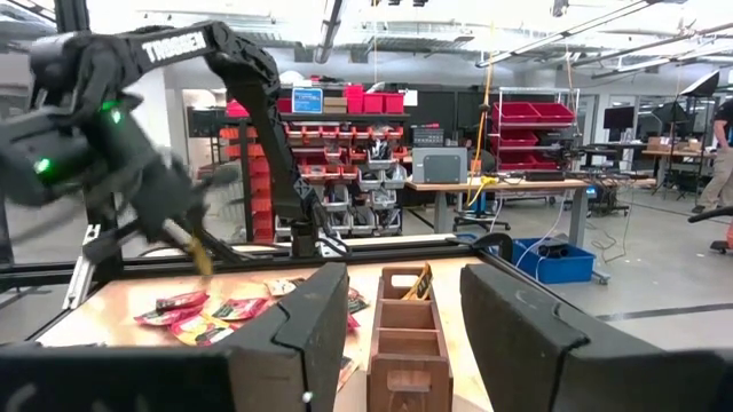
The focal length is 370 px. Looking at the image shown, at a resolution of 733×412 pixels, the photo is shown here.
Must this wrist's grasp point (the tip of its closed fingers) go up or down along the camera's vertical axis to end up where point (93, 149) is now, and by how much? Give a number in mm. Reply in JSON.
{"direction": "up", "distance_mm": 77}

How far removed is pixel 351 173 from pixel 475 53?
297.7 centimetres

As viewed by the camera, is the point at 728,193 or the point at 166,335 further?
the point at 728,193

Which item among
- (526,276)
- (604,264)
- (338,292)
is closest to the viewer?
(338,292)

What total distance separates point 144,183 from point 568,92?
5661 mm

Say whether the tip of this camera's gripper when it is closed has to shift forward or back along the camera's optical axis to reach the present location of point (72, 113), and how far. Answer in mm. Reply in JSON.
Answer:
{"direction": "forward", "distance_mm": 227}

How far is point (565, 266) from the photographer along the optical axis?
286.3 centimetres

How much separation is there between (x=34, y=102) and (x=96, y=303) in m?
0.353

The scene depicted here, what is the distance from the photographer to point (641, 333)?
7.015 feet

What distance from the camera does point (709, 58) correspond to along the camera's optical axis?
15.973ft

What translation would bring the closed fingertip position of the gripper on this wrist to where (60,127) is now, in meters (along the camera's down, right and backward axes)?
(-0.094, -0.294, -0.229)

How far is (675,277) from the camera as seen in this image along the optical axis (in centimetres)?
293.2

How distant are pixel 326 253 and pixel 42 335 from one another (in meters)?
0.453

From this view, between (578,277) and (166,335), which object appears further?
(578,277)

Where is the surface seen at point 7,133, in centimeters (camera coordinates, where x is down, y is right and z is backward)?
(-6.4, -30.4, -31.1)

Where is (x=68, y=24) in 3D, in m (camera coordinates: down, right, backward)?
(-0.303, -0.490, -0.602)

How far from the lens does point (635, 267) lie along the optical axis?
314.9cm

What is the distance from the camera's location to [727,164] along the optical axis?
376.2 cm

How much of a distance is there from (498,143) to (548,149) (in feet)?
1.905

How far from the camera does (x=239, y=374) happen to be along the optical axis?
3.6cm

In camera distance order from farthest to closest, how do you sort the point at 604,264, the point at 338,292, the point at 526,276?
the point at 604,264 > the point at 526,276 > the point at 338,292

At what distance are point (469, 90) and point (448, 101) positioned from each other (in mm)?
312

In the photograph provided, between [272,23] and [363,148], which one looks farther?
[272,23]

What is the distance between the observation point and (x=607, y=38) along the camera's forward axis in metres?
4.679

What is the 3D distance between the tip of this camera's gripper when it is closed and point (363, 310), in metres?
0.477

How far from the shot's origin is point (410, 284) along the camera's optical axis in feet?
1.684

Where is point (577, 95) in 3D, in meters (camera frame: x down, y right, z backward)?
(-1.549, 2.877, -5.015)
